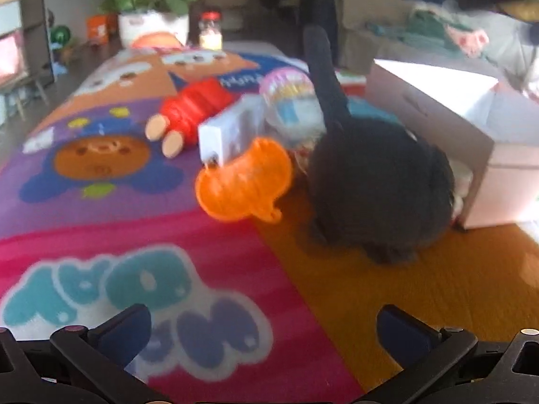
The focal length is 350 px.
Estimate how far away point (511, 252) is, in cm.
20.3
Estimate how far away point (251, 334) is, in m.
0.156
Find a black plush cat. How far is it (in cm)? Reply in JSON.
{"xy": [380, 187], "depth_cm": 16.9}
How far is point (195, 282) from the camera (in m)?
0.180
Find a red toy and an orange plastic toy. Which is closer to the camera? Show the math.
Red toy: at (204, 99), depth ≈ 27.9 cm
Orange plastic toy: at (241, 189), depth ≈ 21.1 cm
Depths: 21.1 < 27.9
Closer to the camera: orange plastic toy
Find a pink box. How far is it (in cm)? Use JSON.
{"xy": [534, 168], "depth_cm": 20.3}
